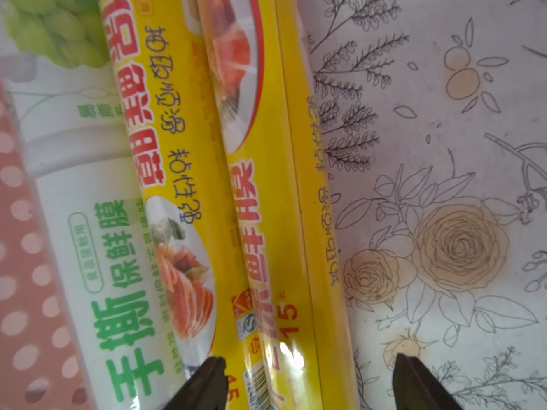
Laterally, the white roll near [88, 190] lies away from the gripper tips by 0.091 metres to the left.
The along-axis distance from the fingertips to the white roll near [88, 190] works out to 0.044 metres.
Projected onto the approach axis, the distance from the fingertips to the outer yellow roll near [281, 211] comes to 0.029 metres.
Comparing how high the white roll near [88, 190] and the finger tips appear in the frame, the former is higher.
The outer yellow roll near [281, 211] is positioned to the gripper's left.
